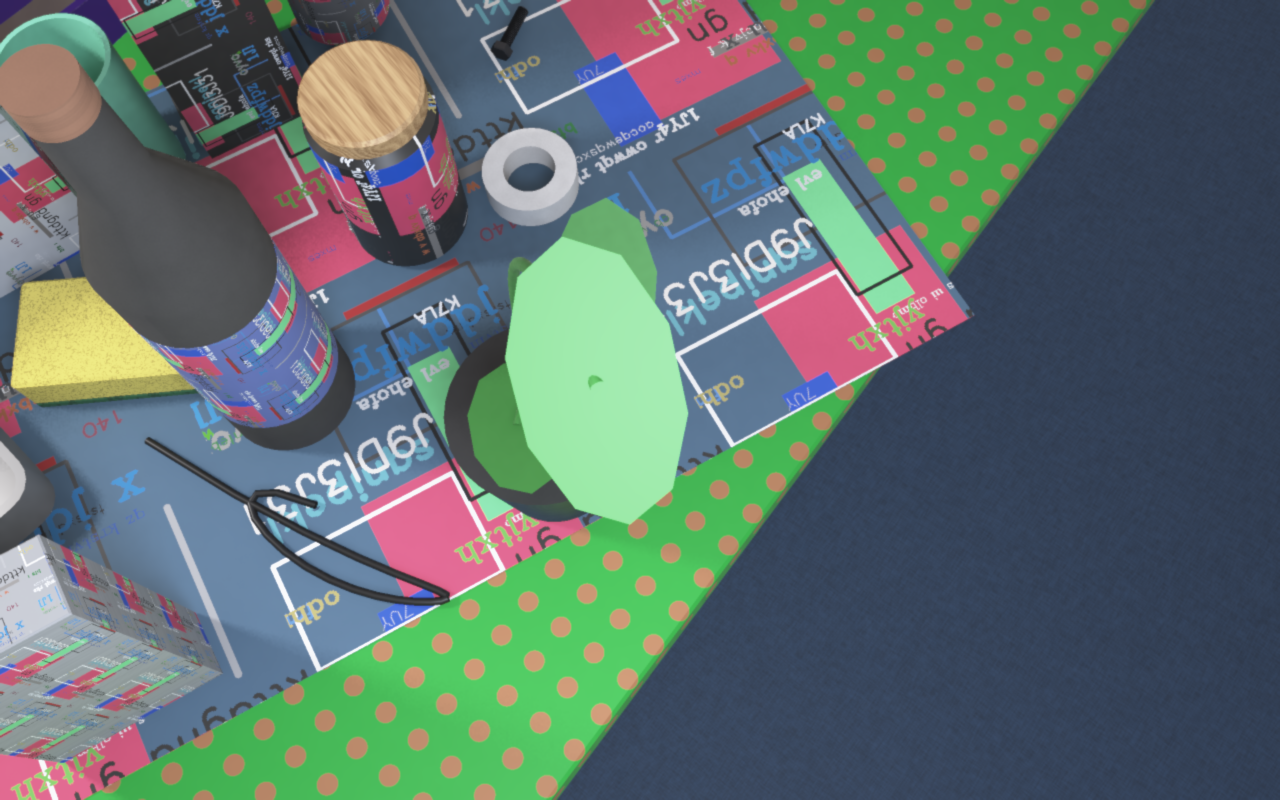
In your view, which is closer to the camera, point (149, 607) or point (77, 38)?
point (149, 607)

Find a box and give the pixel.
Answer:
[86,652]

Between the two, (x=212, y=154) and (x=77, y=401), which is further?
(x=212, y=154)

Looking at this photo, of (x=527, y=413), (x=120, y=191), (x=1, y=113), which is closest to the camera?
(x=527, y=413)

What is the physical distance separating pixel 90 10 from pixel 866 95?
3.866 ft

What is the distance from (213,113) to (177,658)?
1.088ft

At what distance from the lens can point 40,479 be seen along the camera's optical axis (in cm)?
66.6

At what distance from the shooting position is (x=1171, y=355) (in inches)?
63.04

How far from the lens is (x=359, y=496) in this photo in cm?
67.5

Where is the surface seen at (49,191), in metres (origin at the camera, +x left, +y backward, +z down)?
(0.336, -0.678, -0.119)

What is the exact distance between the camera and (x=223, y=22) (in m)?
0.666

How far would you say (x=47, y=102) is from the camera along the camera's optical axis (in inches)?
16.28

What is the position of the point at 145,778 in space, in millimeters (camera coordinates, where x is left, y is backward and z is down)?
(259, -624, 198)

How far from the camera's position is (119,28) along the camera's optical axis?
157.6 centimetres

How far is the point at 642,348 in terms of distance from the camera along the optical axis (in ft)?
0.982

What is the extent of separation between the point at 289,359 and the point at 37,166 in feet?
0.656

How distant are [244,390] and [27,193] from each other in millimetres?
197

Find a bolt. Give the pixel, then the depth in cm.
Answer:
(509, 35), 77.3 cm

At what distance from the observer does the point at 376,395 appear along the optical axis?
0.696 meters
